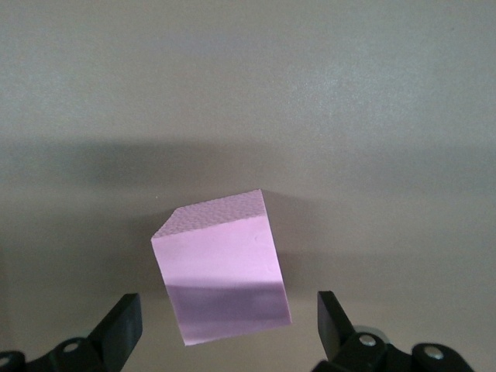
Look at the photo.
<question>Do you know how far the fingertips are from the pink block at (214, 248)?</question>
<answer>about 36 mm</answer>
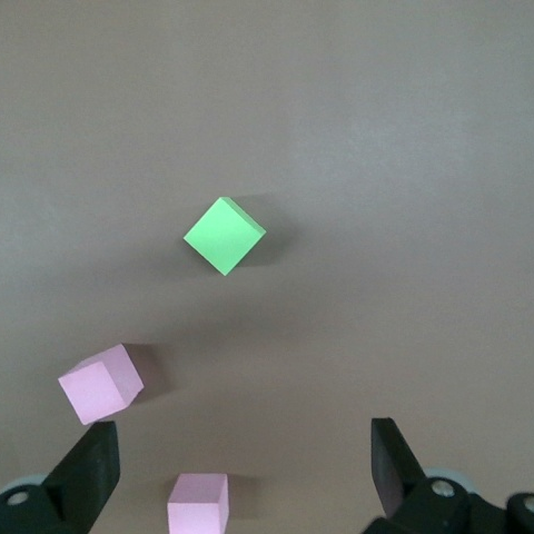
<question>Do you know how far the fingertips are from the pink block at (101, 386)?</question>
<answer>about 383 mm</answer>
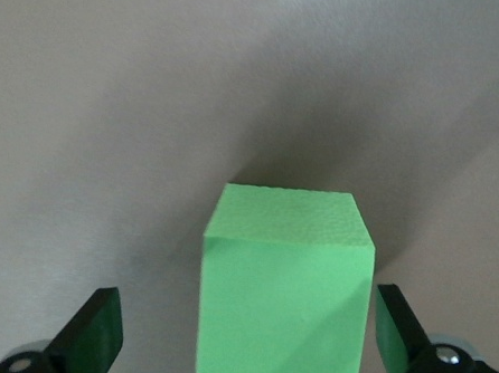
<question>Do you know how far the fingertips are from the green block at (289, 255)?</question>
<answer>about 23 mm</answer>
